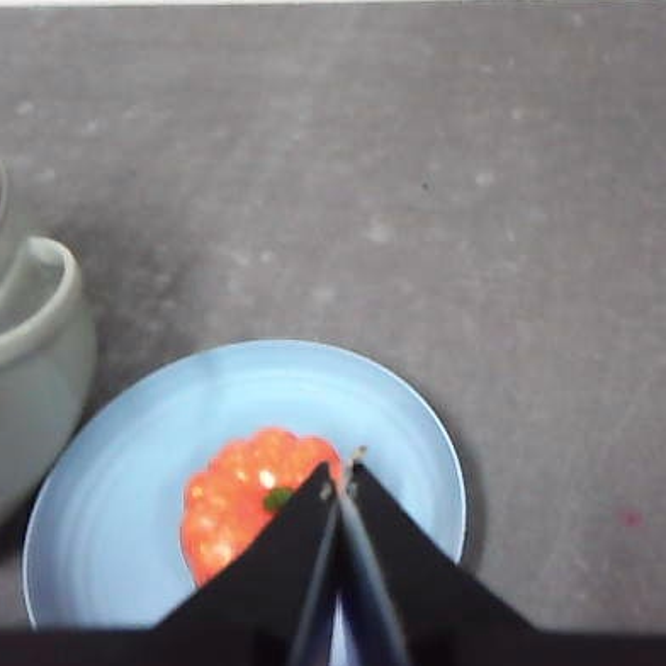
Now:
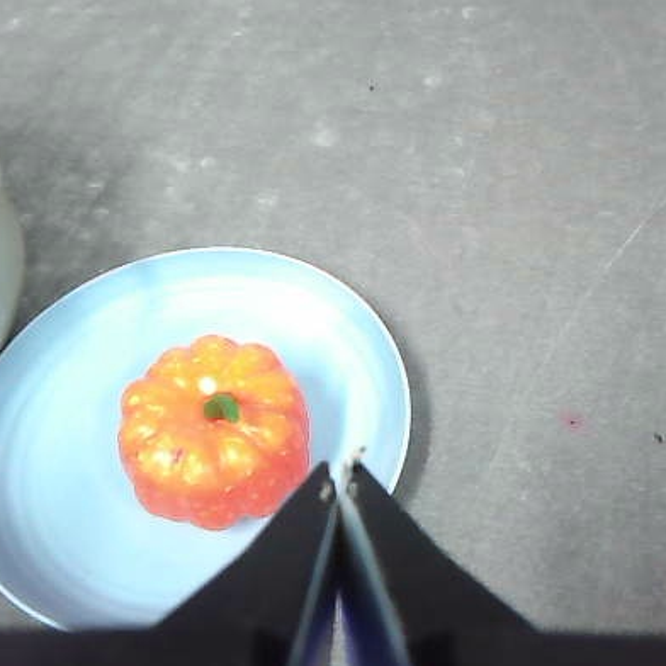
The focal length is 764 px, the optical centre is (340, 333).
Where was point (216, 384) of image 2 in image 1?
[276, 478]
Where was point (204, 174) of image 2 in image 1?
[265, 268]
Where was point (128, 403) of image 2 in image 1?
[191, 495]
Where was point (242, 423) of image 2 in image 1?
hidden
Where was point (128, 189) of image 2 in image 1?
[193, 283]
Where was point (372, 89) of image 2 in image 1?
[426, 187]
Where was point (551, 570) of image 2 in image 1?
out of view
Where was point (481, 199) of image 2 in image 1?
[533, 293]
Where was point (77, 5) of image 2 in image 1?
[150, 111]
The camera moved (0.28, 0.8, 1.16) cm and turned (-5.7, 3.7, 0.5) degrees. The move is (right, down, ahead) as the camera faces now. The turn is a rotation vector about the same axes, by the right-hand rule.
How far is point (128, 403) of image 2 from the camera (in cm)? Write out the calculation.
In image 1: (191, 495)
Lens distortion: small
With the camera's turn undone = (191, 495) rotated by (5.7, -3.7, -0.5) degrees = (143, 420)
Parallax in y = 420 - 403 = 17 px
Pixels from centre = 420 - 333 = 87 px
Depth = (focal length * move down - pixels from centre * move ahead) / parallax = (764 * 0.8 - 87 * 1.16) / 17 = (611.2 - 100.92) / 17 = 510.28 / 17 = 30.0 cm
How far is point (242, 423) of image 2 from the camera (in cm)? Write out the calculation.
In image 1: hidden, so can't triangulate
Depth ≈ 30.0 cm
